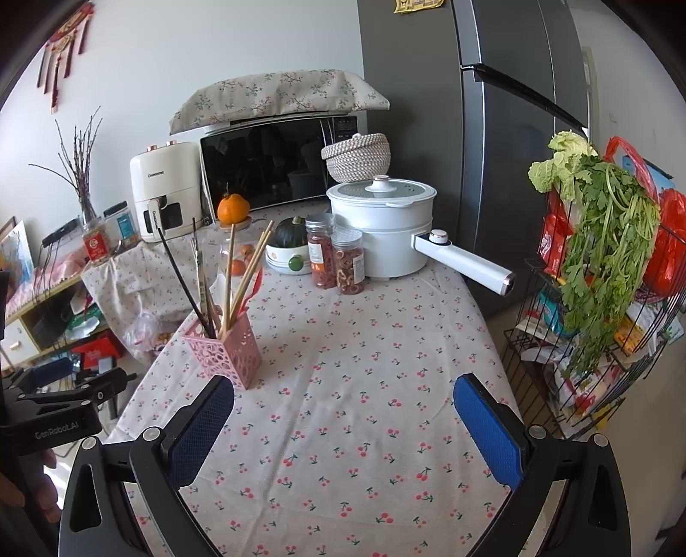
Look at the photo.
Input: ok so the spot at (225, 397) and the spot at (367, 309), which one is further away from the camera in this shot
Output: The more distant is the spot at (367, 309).
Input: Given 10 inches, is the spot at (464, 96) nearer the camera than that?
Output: no
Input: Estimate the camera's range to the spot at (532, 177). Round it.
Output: I'd say 12 inches.
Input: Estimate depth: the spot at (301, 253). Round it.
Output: About 21 inches.
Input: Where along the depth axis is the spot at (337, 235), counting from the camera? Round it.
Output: Its depth is about 19 inches.
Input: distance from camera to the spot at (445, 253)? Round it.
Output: 17 inches or so.
